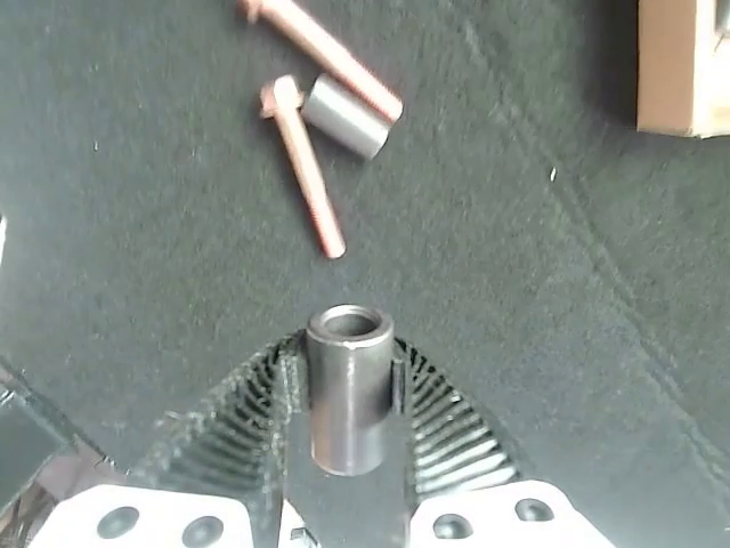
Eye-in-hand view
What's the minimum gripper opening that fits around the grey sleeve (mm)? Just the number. 20
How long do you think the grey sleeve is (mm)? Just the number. 42
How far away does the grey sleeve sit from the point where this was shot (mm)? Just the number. 119
